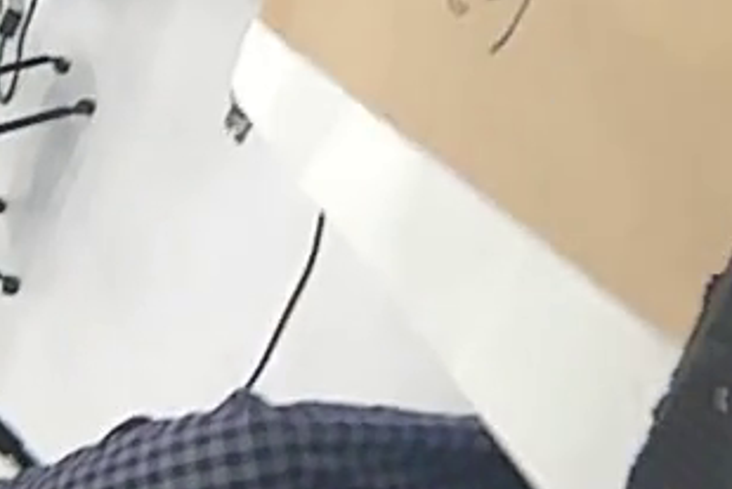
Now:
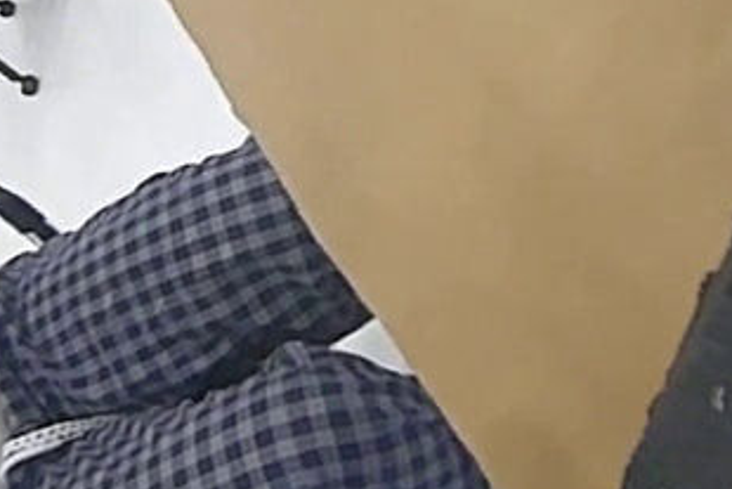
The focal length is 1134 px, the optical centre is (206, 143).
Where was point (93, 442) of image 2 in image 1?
out of view
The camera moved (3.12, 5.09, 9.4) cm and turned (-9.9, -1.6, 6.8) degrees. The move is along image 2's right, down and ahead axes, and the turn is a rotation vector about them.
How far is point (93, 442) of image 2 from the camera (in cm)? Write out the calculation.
Match in image 1: out of view, so can't triangulate
Depth ≈ 89.2 cm
